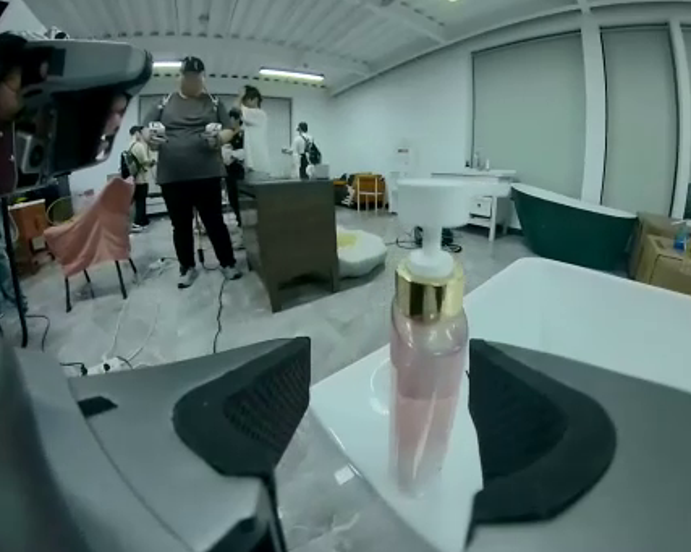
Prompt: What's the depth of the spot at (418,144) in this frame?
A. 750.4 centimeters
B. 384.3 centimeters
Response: B

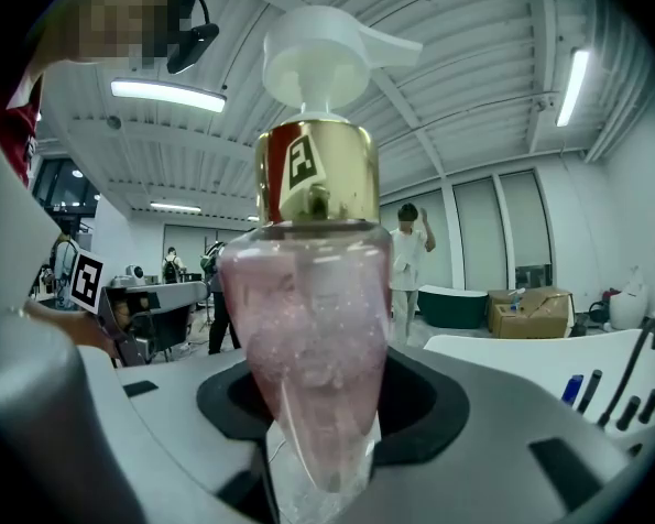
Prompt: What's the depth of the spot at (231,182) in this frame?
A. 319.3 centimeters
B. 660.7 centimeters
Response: A

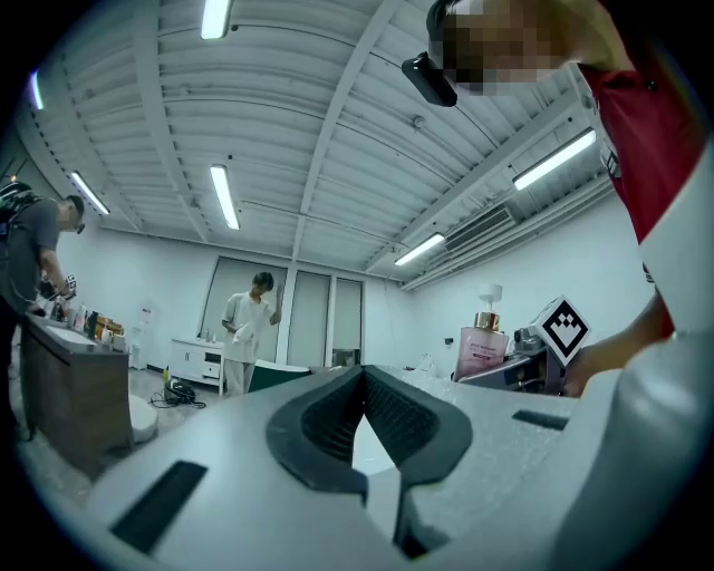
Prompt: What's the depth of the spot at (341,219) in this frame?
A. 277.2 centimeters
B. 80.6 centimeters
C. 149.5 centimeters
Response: A

